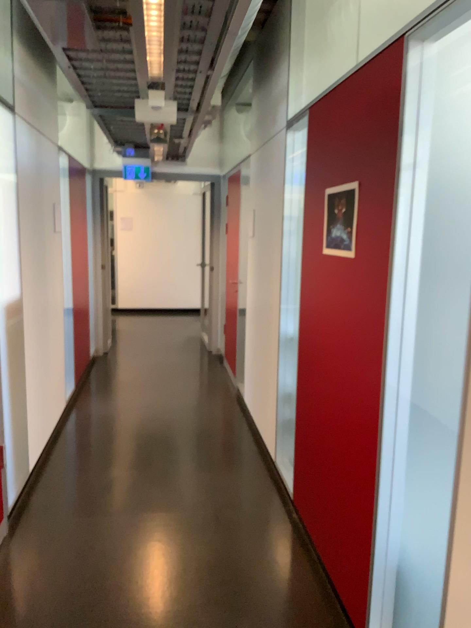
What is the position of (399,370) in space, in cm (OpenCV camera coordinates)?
(55, 21, 174)

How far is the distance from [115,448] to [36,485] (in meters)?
0.66

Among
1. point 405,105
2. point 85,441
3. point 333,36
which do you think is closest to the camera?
point 405,105

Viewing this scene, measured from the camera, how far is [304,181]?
2635 millimetres

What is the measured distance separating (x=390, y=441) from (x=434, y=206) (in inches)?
31.4

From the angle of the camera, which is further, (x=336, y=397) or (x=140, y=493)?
(x=140, y=493)

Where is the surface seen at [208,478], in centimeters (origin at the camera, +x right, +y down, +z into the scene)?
(-16, 108, 333)

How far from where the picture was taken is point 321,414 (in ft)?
7.84

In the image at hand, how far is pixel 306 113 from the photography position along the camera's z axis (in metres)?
2.79

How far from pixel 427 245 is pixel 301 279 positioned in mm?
948

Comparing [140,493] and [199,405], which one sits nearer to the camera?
[140,493]

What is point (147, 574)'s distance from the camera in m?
2.40

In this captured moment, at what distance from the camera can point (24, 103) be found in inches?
118

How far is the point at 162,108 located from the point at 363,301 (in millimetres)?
2014

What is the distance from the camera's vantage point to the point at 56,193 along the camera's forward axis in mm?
3938

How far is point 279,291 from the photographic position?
321cm

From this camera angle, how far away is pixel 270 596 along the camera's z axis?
2.29m

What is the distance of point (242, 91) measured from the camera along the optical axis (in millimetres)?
4469

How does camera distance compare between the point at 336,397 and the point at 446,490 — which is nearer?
the point at 446,490

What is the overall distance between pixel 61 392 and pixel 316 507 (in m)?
2.53

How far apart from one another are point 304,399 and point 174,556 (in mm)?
977

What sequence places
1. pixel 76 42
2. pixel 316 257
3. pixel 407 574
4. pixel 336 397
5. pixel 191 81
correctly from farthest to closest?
1. pixel 191 81
2. pixel 316 257
3. pixel 336 397
4. pixel 76 42
5. pixel 407 574

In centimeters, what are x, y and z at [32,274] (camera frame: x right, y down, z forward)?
(-120, -19, 313)
